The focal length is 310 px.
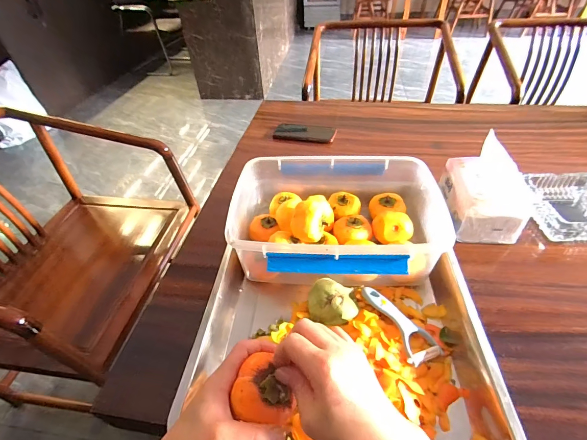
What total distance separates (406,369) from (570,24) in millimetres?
1763

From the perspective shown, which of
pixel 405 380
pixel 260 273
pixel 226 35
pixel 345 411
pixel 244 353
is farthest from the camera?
pixel 226 35

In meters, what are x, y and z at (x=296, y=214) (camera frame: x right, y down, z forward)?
(0.005, -0.008, 0.440)

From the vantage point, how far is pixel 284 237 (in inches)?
17.65

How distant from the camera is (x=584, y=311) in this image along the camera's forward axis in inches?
17.33

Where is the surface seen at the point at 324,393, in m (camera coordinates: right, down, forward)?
(0.023, 0.129, 0.231)

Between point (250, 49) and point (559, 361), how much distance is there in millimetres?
2668

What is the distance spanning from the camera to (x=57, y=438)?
102.4cm

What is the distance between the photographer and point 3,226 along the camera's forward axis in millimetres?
922

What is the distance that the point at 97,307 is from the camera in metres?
0.827

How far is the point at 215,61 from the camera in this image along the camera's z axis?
2576 millimetres

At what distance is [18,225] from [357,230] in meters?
1.053

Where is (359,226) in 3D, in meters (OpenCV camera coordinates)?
(0.107, 0.010, 0.507)

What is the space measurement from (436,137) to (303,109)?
1.276ft

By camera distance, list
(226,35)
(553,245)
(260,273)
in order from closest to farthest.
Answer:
(260,273) < (553,245) < (226,35)

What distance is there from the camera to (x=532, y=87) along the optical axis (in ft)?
4.841

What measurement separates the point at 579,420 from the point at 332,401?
1.025 ft

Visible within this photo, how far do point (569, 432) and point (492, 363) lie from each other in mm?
101

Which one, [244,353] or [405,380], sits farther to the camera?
[405,380]

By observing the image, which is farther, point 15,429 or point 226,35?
point 226,35

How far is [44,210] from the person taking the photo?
5.787ft

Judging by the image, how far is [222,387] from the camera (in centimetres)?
27.6

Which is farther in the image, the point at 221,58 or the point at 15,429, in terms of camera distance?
the point at 221,58
